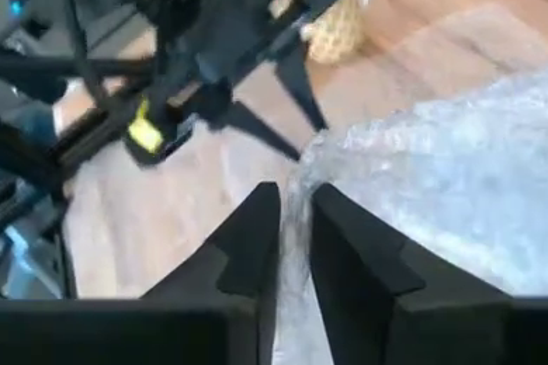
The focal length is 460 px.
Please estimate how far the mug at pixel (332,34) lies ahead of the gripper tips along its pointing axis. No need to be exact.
I'd say 14 inches.
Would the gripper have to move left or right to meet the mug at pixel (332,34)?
Right.
